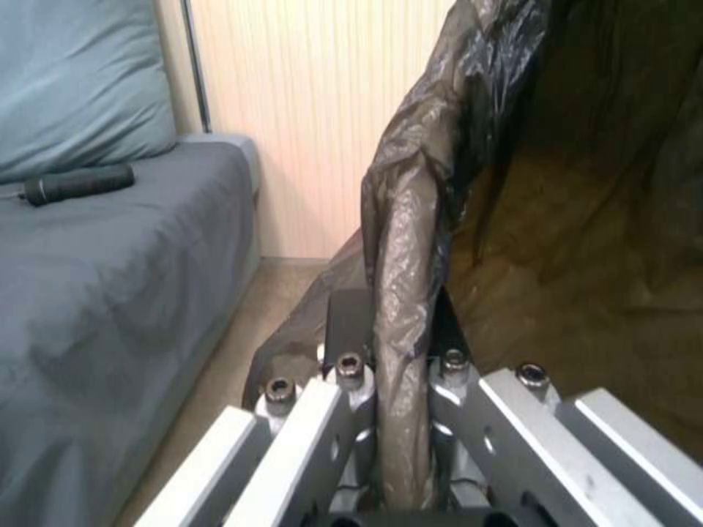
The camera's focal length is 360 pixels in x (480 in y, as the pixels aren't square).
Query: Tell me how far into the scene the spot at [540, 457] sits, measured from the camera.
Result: about 7.0 centimeters
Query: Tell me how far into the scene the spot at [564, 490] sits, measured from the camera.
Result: about 6.4 centimeters
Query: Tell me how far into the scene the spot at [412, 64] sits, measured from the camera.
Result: about 83.8 centimeters
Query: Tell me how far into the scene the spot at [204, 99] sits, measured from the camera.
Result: about 91.1 centimeters
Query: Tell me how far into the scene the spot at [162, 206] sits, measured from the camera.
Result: about 60.4 centimeters
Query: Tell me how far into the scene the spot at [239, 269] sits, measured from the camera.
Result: about 80.9 centimeters
